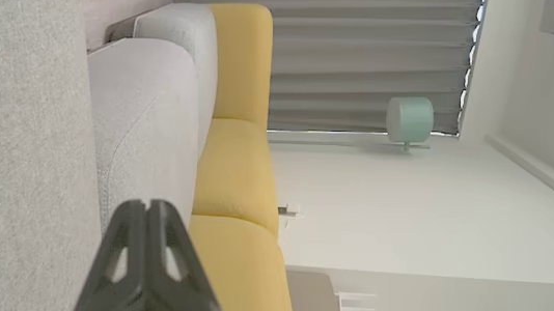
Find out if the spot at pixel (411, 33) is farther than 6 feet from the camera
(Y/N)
Y

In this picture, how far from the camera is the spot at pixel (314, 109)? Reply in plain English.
The camera is separated from the spot at pixel (314, 109) by 12.4 feet.

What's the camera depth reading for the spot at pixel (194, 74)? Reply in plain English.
The photo places the spot at pixel (194, 74) at a depth of 4.9 feet.

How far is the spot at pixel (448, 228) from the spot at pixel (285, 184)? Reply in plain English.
The spot at pixel (448, 228) and the spot at pixel (285, 184) are 2.6 feet apart.

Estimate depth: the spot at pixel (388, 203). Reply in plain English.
As far as I can tell, the spot at pixel (388, 203) is 8.9 feet from the camera.

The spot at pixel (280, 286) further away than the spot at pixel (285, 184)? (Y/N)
N

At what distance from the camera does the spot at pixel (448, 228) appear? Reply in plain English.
Seen from the camera, the spot at pixel (448, 228) lies at a depth of 8.3 feet.

